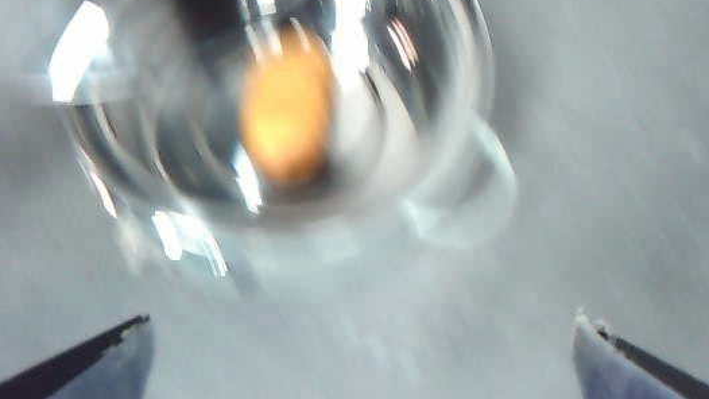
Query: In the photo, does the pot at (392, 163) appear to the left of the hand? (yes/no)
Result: no
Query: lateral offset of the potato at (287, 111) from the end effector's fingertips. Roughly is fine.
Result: left by 5cm
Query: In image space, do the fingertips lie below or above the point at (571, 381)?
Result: above
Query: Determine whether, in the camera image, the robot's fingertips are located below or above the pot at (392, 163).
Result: below
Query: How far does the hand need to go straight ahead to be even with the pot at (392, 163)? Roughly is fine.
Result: 30cm
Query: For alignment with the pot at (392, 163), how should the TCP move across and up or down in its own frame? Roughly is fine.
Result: right by 1cm, then down by 5cm
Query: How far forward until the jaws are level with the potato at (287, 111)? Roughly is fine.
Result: 27cm
